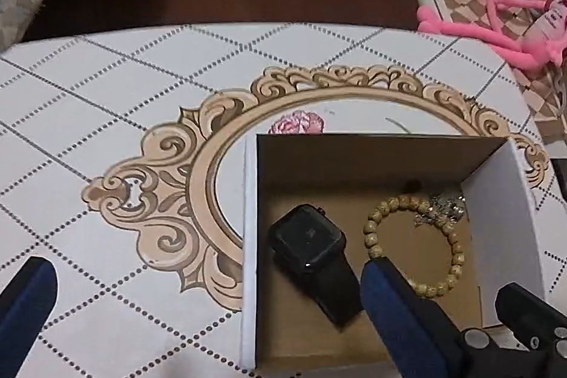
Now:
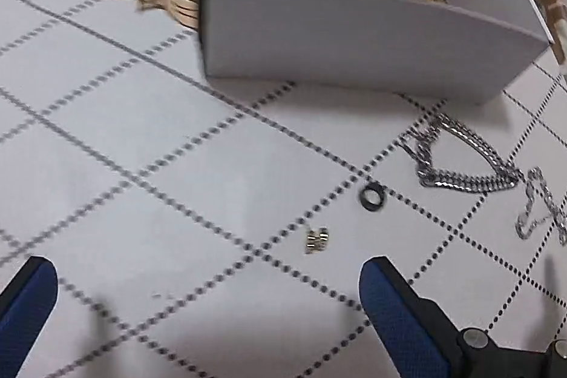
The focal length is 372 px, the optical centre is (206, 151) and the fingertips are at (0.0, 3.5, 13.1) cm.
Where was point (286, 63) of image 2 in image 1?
[313, 361]
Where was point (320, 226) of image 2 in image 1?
out of view
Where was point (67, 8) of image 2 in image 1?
[114, 280]
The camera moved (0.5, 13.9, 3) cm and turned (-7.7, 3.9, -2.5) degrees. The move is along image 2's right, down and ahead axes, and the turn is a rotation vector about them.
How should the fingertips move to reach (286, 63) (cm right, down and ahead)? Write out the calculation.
In image 1: (313, 361)
Lens distortion: too large to triangulate
Estimated depth ≈ 17.2 cm
Right of the camera ≈ 3.8 cm
Down from the camera ≈ -4.2 cm
From the fingertips = (right, down, depth) − fingertips = (3.8, -4.2, 17.2) − (0.0, 3.5, 13.1) = (3.8, -7.7, 4.1) cm
Would closing now pinch that exact spot? no
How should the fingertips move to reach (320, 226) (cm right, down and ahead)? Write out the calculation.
In image 1: out of view, so can't triangulate
Estimated depth ≈ 16.1 cm
Right of the camera ≈ 5.2 cm
Down from the camera ≈ 3.4 cm
From the fingertips = (right, down, depth) − fingertips = (5.2, 3.4, 16.1) − (0.0, 3.5, 13.1) = (5.2, -0.1, 3.0) cm
Would closing now pinch that exact spot? no
